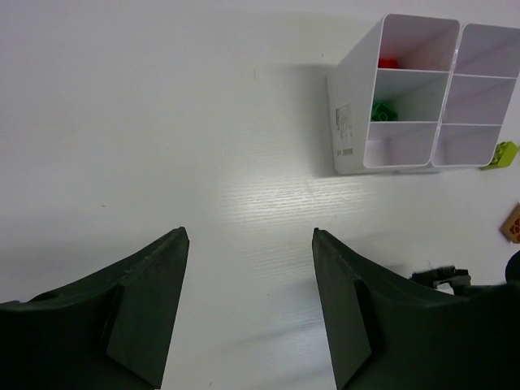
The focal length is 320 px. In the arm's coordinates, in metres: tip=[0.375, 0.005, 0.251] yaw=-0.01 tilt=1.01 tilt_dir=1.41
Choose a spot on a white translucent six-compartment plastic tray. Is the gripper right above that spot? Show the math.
White translucent six-compartment plastic tray: at (349, 122)
Going straight down, the gripper lands at: (209, 235)
Offset right in the picture ≈ 0.162 m
Offset up in the picture ≈ 0.134 m
Picture right, in the arm's axes = (cos(yaw), sin(yaw)) = (cos(-0.01), sin(-0.01)) = (1.000, -0.010)
Picture up, in the arm's axes = (-sin(yaw), cos(yaw)) = (0.010, 1.000)
Move = offset right · picture right + offset up · picture up = 0.162 · (1.000, -0.010) + 0.134 · (0.010, 1.000) = (0.163, 0.132) m
Target = tip + move = (0.375, 0.005) + (0.163, 0.132) = (0.538, 0.137) m
Length of the move = √(0.163² + 0.132²) = 0.210 m
Lined up (within 0.02 m)? 0.210 ≥ 0.02, so no
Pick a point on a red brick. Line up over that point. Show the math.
Red brick: at (389, 62)
Going straight down, the gripper lands at: (209, 235)
Offset right in the picture ≈ 0.223 m
Offset up in the picture ≈ 0.220 m
Picture right, in the arm's axes = (cos(yaw), sin(yaw)) = (cos(-0.01), sin(-0.01)) = (1.000, -0.010)
Picture up, in the arm's axes = (-sin(yaw), cos(yaw)) = (0.010, 1.000)
Move = offset right · picture right + offset up · picture up = 0.223 · (1.000, -0.010) + 0.220 · (0.010, 1.000) = (0.225, 0.218) m
Target = tip + move = (0.375, 0.005) + (0.225, 0.218) = (0.600, 0.223) m
Length of the move = √(0.225² + 0.218²) = 0.313 m
Lined up to begin with (within 0.02 m)? 0.313 ≥ 0.02, so no
